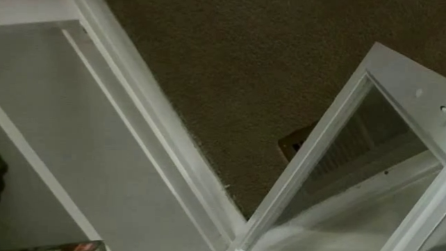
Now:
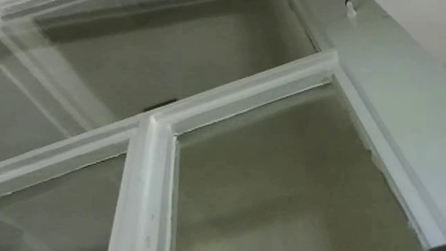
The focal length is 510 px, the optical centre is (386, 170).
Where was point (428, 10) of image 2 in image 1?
out of view
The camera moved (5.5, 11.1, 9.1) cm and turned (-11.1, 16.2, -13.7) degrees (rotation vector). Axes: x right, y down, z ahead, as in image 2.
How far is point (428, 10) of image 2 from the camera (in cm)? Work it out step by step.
Same point in image 1: out of view, so can't triangulate
Depth by eye ≈ 79.6 cm
